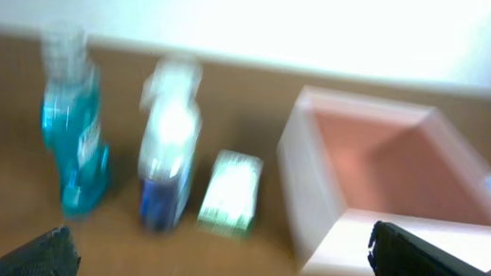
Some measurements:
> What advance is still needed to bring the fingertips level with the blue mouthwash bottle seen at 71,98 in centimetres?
15.4
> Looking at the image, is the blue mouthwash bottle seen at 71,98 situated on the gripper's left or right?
left
